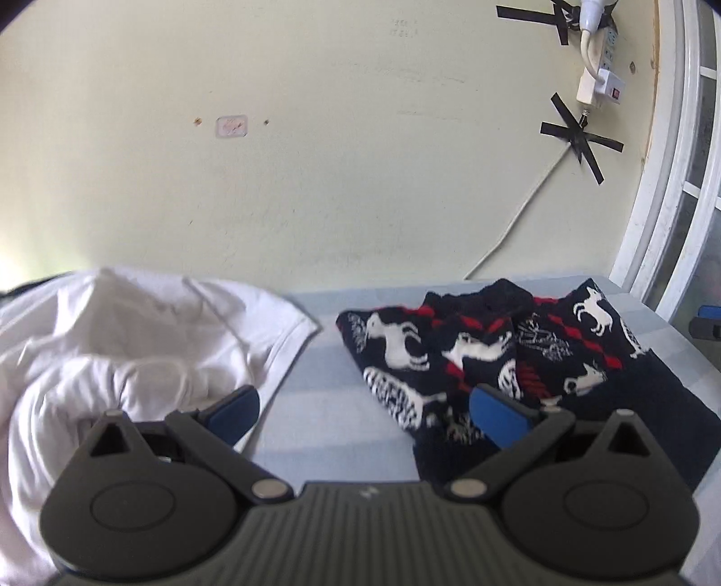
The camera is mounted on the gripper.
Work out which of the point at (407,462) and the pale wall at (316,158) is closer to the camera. Between the point at (407,462) and the pale wall at (316,158), the one closer to the camera is the point at (407,462).
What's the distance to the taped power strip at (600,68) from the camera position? In camera coordinates, the taped power strip at (600,68) has a depth of 28.8 cm.
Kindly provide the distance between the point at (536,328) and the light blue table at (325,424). The distance of the point at (536,328) from the light blue table at (325,424) is about 25.8 cm.
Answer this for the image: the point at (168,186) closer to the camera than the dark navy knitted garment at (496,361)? No.
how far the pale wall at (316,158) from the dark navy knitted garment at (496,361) From the pale wall at (316,158) to the dark navy knitted garment at (496,361) it is 28.3 cm.
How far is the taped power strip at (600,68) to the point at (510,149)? The taped power strip at (600,68) and the point at (510,149) are 20.2 cm apart.
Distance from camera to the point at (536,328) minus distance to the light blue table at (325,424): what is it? In this image, the point at (536,328) is behind the light blue table at (325,424) by roughly 9.6 cm.
